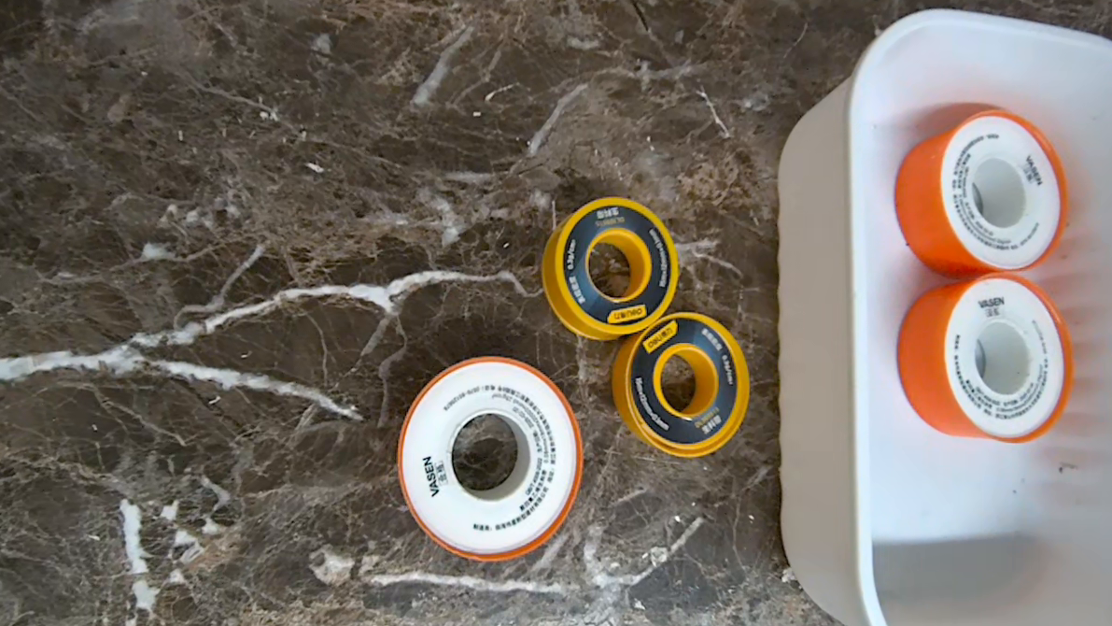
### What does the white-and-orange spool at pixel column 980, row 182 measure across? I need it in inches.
3.1 inches

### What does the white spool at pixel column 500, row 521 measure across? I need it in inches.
2.8 inches

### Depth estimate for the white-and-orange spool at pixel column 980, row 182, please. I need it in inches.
11.8 inches

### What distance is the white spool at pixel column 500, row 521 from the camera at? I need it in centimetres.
23.9 centimetres

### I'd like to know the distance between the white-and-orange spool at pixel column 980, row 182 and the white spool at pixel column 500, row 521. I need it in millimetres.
273 millimetres

